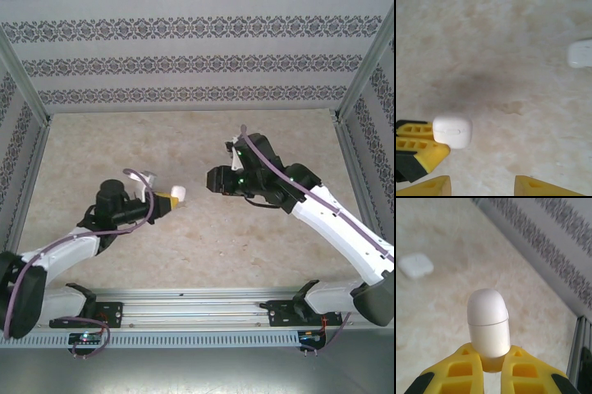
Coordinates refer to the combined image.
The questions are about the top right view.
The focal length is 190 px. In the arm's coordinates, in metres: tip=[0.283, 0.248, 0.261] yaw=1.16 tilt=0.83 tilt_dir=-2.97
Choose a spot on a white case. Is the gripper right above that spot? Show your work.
White case: pixel (452, 132)
Spot straight below the gripper: (559, 162)
Gap right in the image ~ -0.083 m
Gap up in the image ~ 0.040 m
Image right, in the arm's axes = (cos(yaw), sin(yaw)) = (cos(1.16), sin(1.16)) = (0.399, 0.917)
Image up, in the arm's axes = (-sin(yaw), cos(yaw)) = (-0.917, 0.399)
Move = gap right * image right + gap up * image up = -0.083 * (0.399, 0.917) + 0.040 * (-0.917, 0.399) = (-0.070, -0.060) m
Goal = tip + move = (0.283, 0.248) + (-0.070, -0.060) = (0.213, 0.188) m
Length of the move = sqrt((-0.070)**2 + (-0.060)**2) = 0.092 m
Lined up (within 0.02 m)? 0.092 >= 0.02, so no
